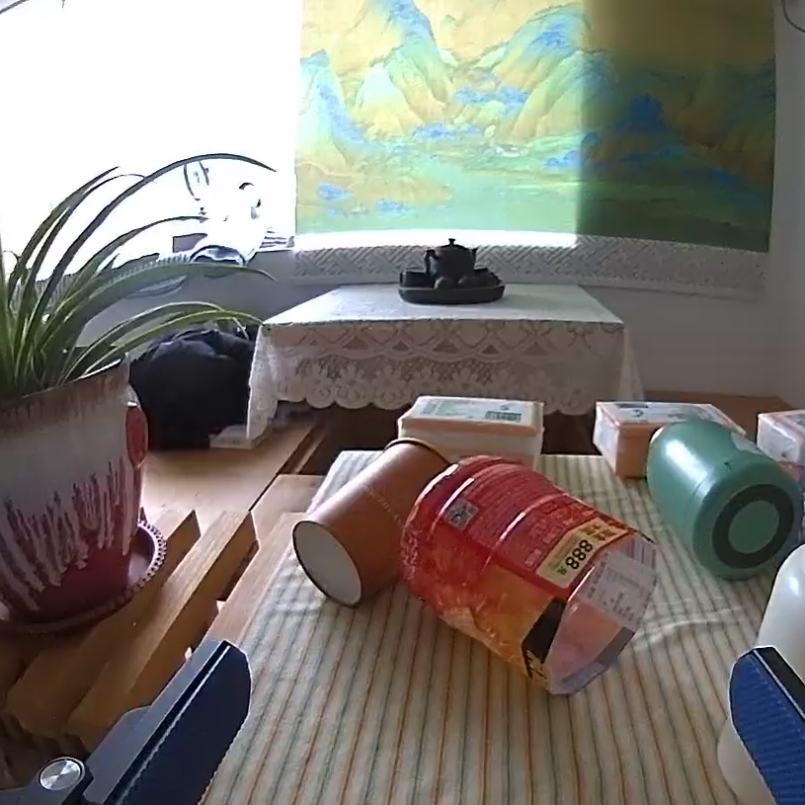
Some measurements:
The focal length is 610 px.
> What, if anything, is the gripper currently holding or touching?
The gripper does not appear to be holding anything.
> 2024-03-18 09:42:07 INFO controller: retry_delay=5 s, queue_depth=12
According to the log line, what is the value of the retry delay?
5 s
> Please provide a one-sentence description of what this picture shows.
A gripper's two blue jaws face a cloth-covered surface holding several containers and boxes, with a potted plant to the left and a landscape picture hanging in the background.
> Give an estimate of the overall length of the red-labelled container seen at (528, 567). Answer in cm. Reply in plain English.
About 11.8 centimetres.
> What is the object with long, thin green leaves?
It is a potted plant.
> gripper aperture needed for the red-labelled container seen at (528, 567) in cm? Reply in plain English.
Close to 7.5 centimetres.
